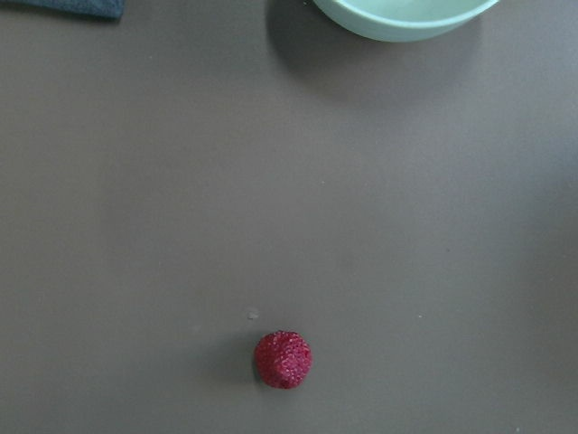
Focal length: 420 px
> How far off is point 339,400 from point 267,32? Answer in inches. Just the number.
9.1
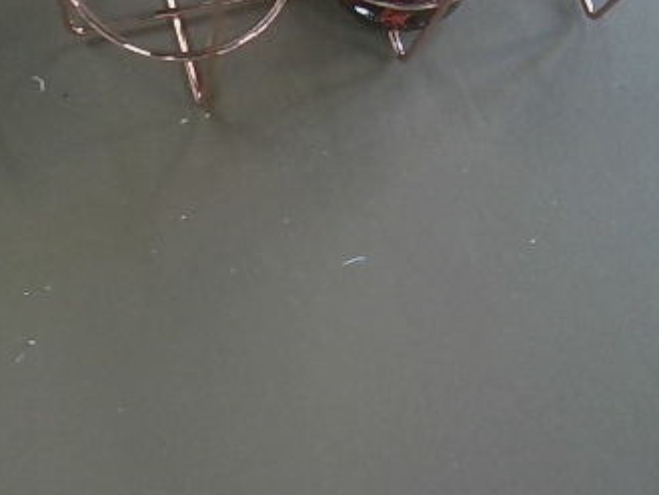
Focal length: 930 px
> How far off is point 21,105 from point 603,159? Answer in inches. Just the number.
9.7
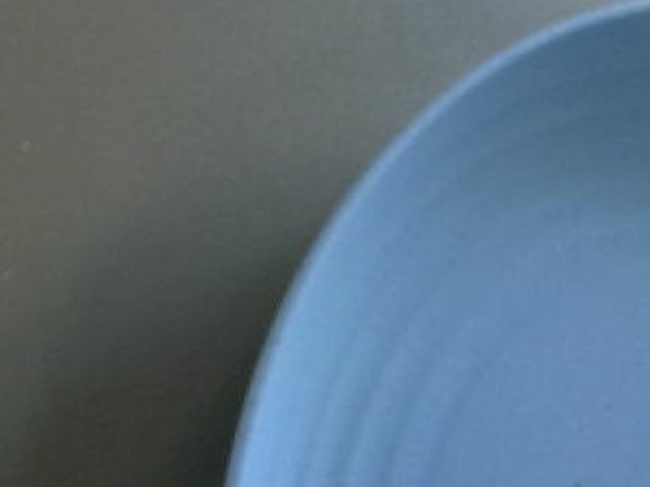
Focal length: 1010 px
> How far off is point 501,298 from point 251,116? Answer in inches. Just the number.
2.3
